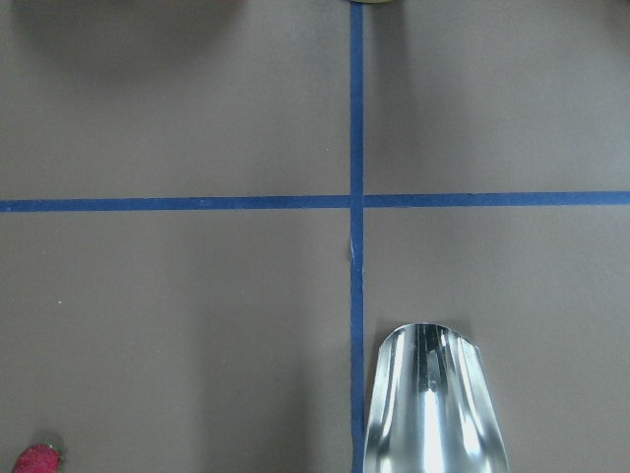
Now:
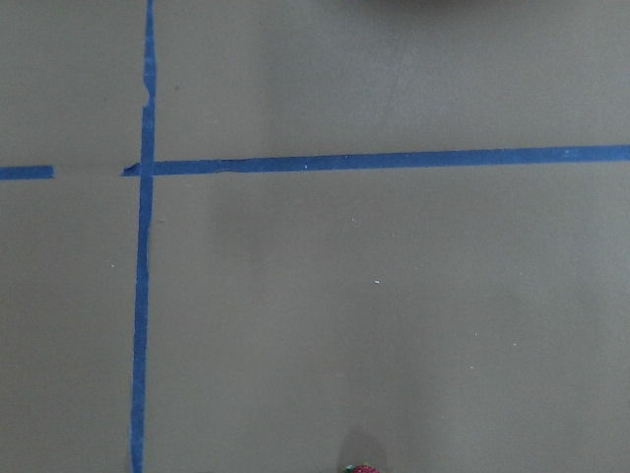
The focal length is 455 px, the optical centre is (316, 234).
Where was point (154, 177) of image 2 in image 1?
out of view
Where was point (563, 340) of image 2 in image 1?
[193, 348]
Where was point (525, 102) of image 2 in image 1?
[173, 161]
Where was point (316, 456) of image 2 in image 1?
[12, 437]
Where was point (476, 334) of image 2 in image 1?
[131, 343]
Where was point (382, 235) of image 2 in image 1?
[64, 265]
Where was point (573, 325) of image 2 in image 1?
[200, 336]
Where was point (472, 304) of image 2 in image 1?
[129, 320]
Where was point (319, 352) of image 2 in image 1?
[15, 357]
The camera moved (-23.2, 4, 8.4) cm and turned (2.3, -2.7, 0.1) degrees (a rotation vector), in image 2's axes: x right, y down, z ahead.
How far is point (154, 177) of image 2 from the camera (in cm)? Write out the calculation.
In image 1: out of view, so can't triangulate
Depth by eye ≈ 32.0 cm
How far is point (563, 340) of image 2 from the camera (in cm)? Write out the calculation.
In image 1: (193, 348)
Lens distortion: small
Without the rotation = (193, 348) rotated by (-2.3, 2.7, -0.1) degrees = (215, 366)
Disparity in x = 215 − 563 = -348 px
Pixels from centre = 215 − 316 = -101 px
Depth = (focal length × move right − pixels from centre × move ahead) ÷ disparity = (455 × (-23.2) − (-101) × 8.4) ÷ (-348) = (-10556 − (-848.4)) ÷ (-348) = -9707.6 ÷ (-348) = 27.9 cm
